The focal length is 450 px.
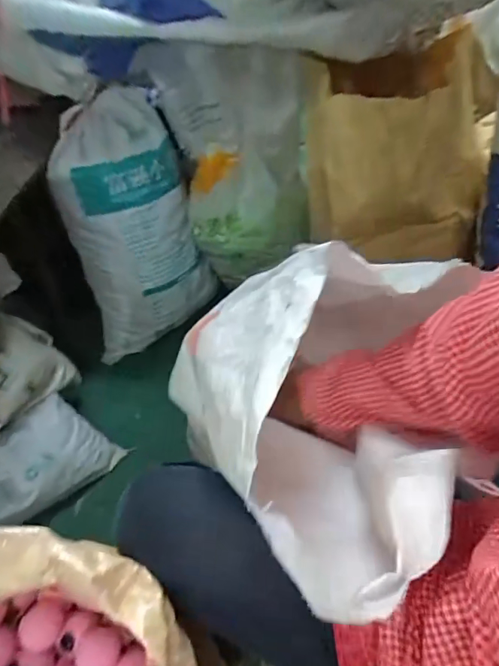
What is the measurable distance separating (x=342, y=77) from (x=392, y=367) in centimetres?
72.0

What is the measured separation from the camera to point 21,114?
101.1 cm

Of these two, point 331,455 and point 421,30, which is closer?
point 331,455

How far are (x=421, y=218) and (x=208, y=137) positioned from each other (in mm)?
477

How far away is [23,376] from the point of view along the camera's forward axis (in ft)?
3.137

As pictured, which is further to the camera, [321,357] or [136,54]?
[136,54]

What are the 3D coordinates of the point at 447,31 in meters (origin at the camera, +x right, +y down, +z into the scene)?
(0.346, -0.526, 0.792)

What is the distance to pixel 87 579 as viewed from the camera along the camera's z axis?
38.6cm

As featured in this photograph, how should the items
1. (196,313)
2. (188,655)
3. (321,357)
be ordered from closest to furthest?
(188,655)
(321,357)
(196,313)

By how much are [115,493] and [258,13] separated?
0.947m

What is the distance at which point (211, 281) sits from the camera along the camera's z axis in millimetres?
1267

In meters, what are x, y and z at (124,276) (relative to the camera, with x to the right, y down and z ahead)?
(-0.304, -0.136, 1.099)

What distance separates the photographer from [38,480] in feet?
3.039

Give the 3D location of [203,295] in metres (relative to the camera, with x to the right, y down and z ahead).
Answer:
(-0.128, -0.103, 1.253)

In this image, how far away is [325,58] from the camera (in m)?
0.815

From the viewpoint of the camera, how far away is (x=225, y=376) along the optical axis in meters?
0.368

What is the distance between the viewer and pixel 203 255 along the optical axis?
1.191 m

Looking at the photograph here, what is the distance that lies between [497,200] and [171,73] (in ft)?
2.153

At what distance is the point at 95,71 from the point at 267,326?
0.962 metres

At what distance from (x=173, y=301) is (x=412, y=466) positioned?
924mm

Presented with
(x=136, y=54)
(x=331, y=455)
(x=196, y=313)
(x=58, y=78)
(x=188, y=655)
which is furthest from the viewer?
(x=196, y=313)

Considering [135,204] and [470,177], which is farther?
[135,204]

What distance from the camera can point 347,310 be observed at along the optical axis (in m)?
0.678
